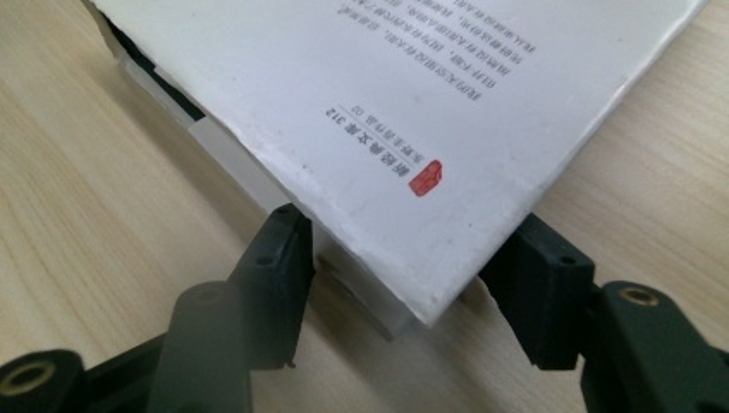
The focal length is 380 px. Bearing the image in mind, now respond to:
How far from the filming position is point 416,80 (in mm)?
79

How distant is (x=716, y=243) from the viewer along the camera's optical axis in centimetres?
12.4

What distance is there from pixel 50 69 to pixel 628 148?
8.77 inches

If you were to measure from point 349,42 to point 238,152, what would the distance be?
6.5cm

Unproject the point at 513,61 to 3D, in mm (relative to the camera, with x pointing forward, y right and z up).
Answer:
(81, 32, 31)

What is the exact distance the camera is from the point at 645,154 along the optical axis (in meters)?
0.140

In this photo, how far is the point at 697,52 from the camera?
168mm

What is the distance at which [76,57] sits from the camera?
14.6cm

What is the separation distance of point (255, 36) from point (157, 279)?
0.074 metres

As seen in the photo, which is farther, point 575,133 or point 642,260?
point 642,260

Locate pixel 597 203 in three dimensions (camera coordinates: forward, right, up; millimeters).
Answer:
(129, 81, 1)

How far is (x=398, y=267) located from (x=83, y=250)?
0.334 ft

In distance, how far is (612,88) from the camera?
0.078 meters

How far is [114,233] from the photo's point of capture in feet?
0.375

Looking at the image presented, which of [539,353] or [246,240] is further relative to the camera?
[246,240]

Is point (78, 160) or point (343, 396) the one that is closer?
point (343, 396)

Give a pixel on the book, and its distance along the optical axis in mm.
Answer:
(413, 104), 76 mm

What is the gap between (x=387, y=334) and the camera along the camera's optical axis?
0.344 ft
